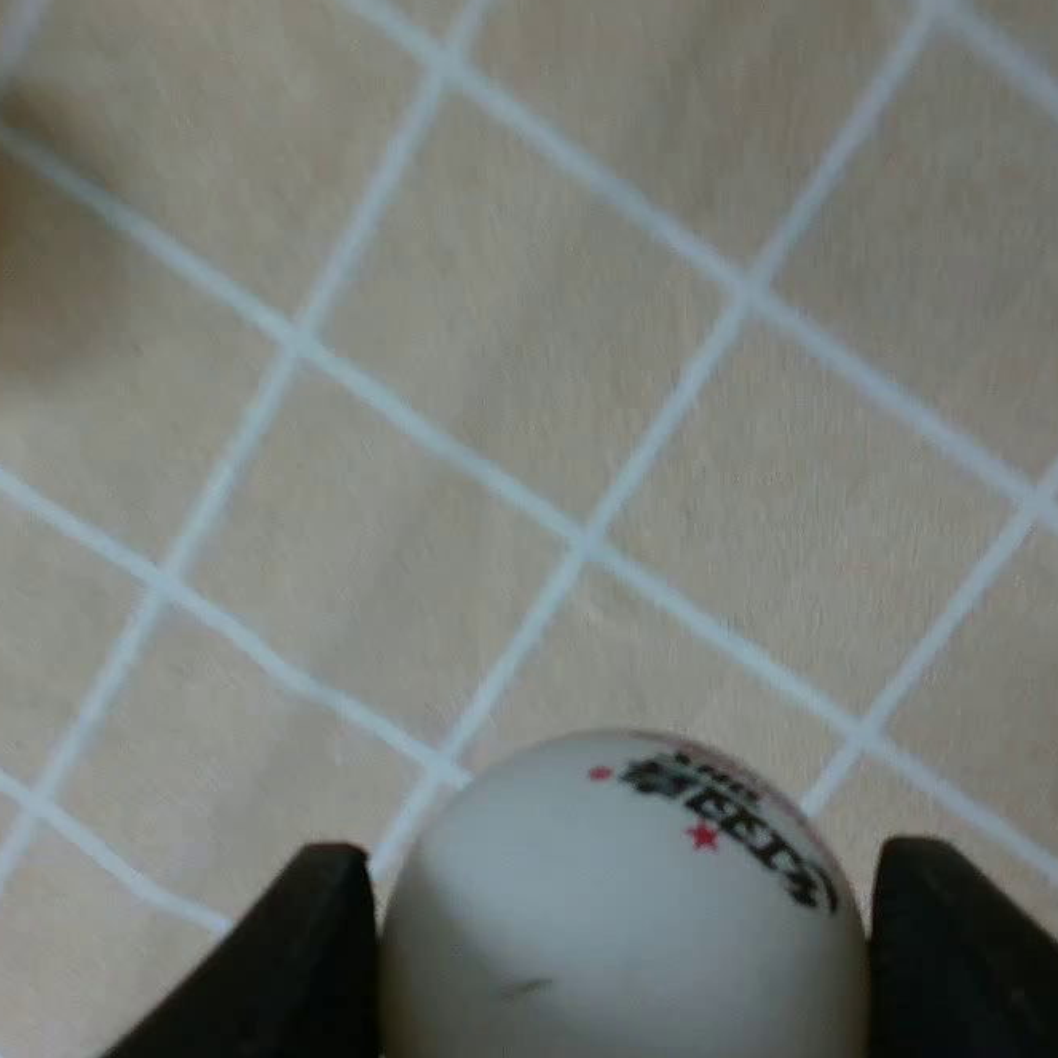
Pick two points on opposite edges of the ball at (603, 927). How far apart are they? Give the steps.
Physical span: about 3.5 cm
Edges: (385, 927), (860, 927)
Apparent span = 860 - 385 = 475 px
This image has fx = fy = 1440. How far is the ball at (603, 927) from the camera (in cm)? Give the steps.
Depth = focal length * physical span / apparent span = 1440 * 3.5 / 475 = 10.6 cm
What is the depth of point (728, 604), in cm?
20.7
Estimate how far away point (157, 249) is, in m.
0.197
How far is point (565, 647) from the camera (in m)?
0.210
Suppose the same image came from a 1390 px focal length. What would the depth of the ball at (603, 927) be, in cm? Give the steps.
Depth = focal length * physical span / apparent span = 1390 * 3.5 / 475 = 10.2 cm
